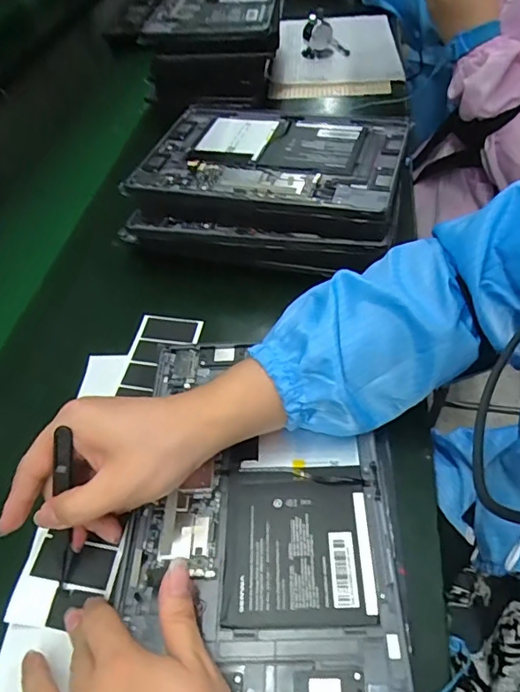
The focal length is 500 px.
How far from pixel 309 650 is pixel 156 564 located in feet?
0.344

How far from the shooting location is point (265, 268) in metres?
0.494

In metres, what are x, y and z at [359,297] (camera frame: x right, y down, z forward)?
(0.066, -0.032, 0.330)

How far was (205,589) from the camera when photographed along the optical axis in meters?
0.307

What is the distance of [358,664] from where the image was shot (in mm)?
274

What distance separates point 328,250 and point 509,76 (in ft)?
1.066

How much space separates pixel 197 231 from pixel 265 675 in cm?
36.4

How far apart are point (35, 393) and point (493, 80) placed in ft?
1.896

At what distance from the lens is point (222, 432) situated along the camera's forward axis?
314mm

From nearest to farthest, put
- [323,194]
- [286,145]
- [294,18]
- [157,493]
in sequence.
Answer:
1. [157,493]
2. [323,194]
3. [286,145]
4. [294,18]

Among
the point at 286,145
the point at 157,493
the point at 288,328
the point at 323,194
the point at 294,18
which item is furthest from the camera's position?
the point at 294,18

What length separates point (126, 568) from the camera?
31.6cm

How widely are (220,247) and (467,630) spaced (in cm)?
37.4

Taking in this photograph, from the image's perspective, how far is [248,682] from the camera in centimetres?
27.4

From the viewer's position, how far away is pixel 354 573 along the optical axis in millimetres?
302

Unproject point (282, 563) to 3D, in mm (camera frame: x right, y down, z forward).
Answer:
(14, 134, 311)

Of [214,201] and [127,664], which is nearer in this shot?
[127,664]

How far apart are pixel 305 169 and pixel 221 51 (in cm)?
29.9

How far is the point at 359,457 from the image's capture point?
349 millimetres

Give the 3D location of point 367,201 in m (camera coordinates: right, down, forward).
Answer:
(0.096, -0.129, 0.445)

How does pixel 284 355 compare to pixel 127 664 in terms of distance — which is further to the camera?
pixel 284 355

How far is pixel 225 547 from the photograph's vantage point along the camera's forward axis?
0.322 metres

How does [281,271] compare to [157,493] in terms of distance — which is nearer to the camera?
[157,493]
